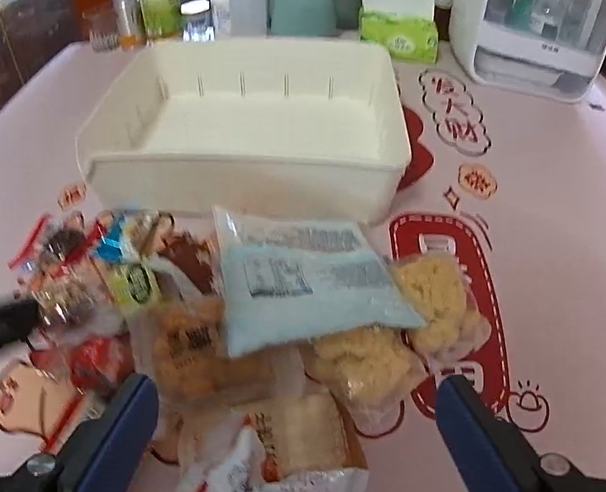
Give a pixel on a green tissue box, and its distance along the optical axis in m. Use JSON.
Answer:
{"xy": [397, 31], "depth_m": 0.585}

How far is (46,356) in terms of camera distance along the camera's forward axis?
0.983 feet

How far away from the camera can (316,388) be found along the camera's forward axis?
11.13 inches

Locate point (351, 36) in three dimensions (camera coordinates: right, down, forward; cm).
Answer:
(8.7, -37.7, 67.4)

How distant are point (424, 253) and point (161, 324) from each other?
0.239 metres

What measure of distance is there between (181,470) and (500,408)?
245mm

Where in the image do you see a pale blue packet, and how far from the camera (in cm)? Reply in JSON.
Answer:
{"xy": [303, 288], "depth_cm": 27.0}

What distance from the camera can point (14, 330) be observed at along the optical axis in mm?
117

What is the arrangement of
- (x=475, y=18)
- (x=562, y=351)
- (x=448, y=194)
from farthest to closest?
(x=475, y=18), (x=448, y=194), (x=562, y=351)

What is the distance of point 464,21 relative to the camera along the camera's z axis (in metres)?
0.554

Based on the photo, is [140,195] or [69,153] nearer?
[140,195]

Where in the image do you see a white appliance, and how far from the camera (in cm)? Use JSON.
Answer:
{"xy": [533, 11], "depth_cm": 48.1}

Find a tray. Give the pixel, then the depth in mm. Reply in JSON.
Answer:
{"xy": [242, 180], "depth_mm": 355}

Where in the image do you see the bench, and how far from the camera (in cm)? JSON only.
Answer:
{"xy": [567, 275], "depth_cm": 36.4}

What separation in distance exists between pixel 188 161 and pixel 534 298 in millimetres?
339

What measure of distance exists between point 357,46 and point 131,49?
44.2cm

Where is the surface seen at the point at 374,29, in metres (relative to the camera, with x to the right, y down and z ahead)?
(0.114, -0.345, 0.587)

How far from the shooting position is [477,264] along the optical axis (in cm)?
37.0

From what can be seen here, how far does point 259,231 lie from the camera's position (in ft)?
0.994

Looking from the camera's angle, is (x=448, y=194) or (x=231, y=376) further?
(x=448, y=194)

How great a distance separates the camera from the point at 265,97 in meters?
0.530

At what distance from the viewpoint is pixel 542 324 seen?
1.082 ft
